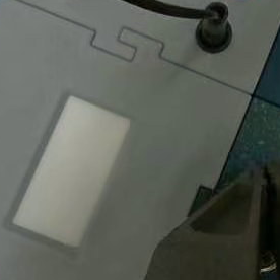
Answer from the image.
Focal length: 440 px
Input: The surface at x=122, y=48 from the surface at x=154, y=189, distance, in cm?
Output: Approximately 5.3 centimeters.
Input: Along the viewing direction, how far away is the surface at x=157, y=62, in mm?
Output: It's about 162 millimeters away.
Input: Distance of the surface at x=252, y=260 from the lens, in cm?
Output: 7.6 centimeters or so.
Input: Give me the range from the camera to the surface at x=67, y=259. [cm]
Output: The depth is 16.5 centimeters.
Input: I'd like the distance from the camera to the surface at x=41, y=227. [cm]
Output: The depth is 16.7 centimeters.
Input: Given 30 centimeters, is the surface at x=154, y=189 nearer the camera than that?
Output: yes
